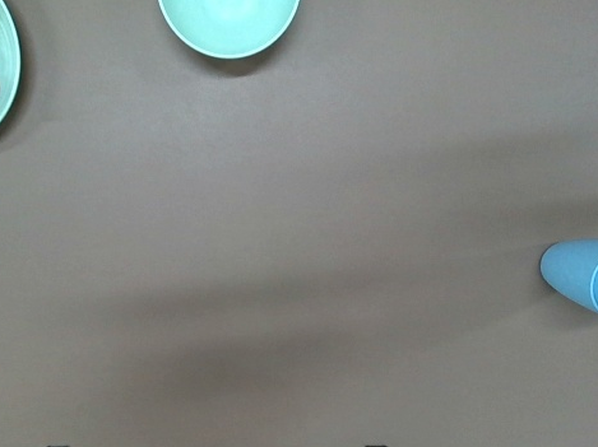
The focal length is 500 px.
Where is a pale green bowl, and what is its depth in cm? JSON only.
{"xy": [227, 7], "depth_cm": 50.0}
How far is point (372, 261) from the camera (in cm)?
56.9
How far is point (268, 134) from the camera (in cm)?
53.5
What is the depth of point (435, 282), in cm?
57.6
